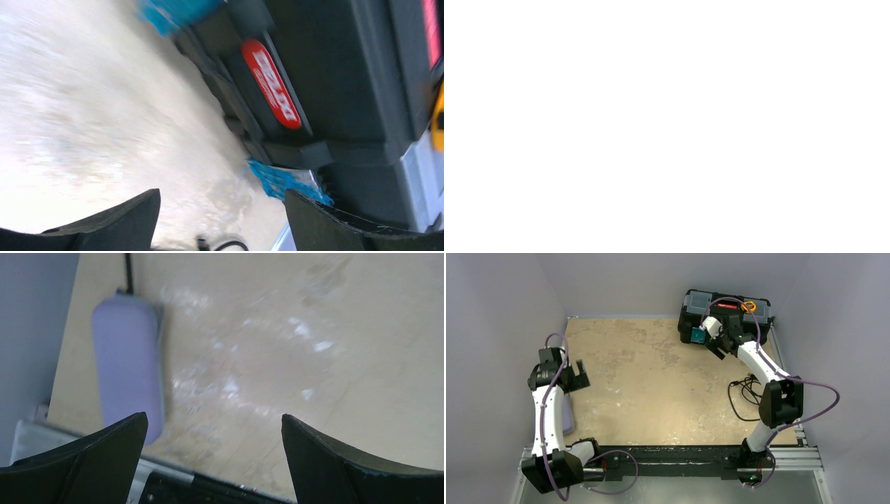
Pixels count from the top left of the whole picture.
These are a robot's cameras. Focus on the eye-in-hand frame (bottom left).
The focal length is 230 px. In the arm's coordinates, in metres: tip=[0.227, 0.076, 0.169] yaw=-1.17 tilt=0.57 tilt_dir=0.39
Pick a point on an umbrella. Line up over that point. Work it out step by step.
Umbrella: pixel (128, 362)
Going straight down, the gripper lands at: (218, 365)
Error right in the image ~ -0.100 m
Error up in the image ~ 0.012 m
Image right, in the arm's axes = (cos(yaw), sin(yaw)) = (cos(-1.17), sin(-1.17)) = (0.390, -0.921)
Image up, in the arm's axes = (-sin(yaw), cos(yaw)) = (0.921, 0.390)
Move = error right * image right + error up * image up = -0.100 * (0.390, -0.921) + 0.012 * (0.921, 0.390) = (-0.028, 0.097) m
New position = tip + move = (0.227, 0.076) + (-0.028, 0.097) = (0.199, 0.173) m
Distance to move = sqrt((-0.028)**2 + 0.097**2) = 0.101 m
Lined up before the move (within 0.02 m)? 0.101 >= 0.02, so no
